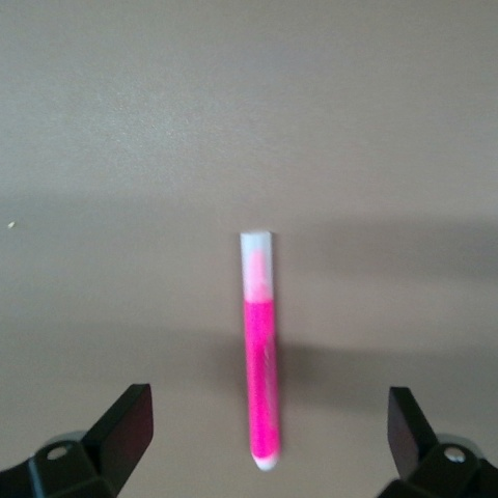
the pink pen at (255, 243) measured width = 1.5 centimetres.
